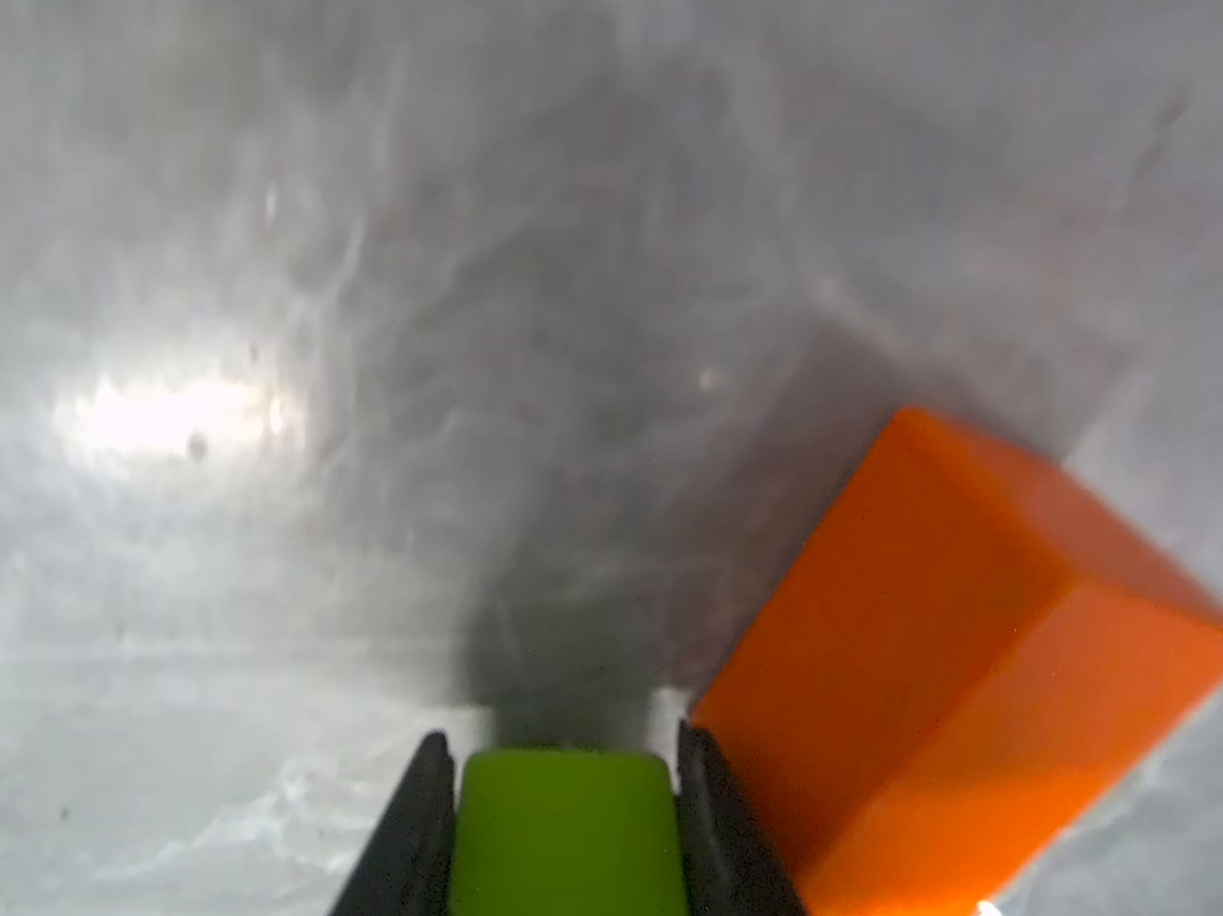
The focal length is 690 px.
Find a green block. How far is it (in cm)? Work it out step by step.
Location: (567, 891)
Opposite edges: (450, 879), (683, 879)
Span in pixels = 683 - 450 = 233 px
Real span: about 2.5 cm
Depth = focal length * real span / span in pixels = 690 * 2.5 / 233 = 7.4 cm
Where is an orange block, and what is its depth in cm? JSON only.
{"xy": [978, 653], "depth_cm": 6.7}
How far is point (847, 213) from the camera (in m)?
0.08
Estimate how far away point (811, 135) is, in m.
0.07
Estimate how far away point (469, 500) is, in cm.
8.9
